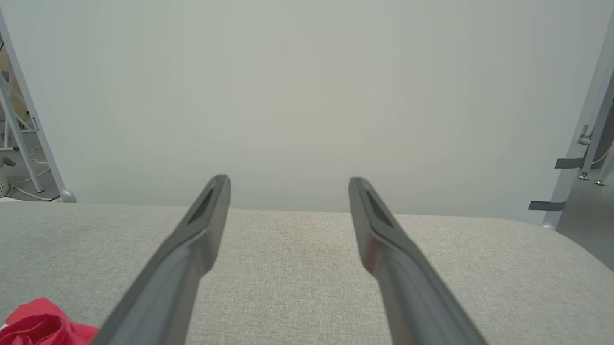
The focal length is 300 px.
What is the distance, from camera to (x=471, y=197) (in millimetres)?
638

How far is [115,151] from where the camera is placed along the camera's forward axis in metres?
0.70

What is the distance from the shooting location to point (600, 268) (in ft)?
1.24

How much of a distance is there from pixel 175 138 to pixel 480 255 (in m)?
0.61

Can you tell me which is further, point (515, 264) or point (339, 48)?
point (339, 48)

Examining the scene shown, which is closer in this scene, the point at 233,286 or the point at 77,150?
the point at 233,286

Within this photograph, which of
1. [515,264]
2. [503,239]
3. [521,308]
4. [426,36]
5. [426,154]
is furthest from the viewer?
[426,154]

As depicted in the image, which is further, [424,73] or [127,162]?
[127,162]

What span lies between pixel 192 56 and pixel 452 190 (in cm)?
59.2

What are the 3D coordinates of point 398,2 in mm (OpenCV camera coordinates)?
(152, -284, 499)

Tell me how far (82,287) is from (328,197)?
0.47 m

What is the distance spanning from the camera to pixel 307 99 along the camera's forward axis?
0.59m

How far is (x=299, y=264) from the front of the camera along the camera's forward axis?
1.169ft

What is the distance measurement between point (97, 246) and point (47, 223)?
0.461 feet

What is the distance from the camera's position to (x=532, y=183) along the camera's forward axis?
61.3 centimetres

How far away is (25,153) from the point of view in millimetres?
1241

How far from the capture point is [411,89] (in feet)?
1.83

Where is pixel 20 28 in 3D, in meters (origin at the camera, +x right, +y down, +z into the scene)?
(-0.661, -0.332, 0.594)

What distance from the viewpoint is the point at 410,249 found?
0.08 meters

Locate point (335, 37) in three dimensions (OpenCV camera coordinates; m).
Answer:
(0.050, -0.243, 0.532)

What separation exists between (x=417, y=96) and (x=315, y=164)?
0.24 m

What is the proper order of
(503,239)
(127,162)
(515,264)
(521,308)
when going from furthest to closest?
(127,162), (503,239), (515,264), (521,308)
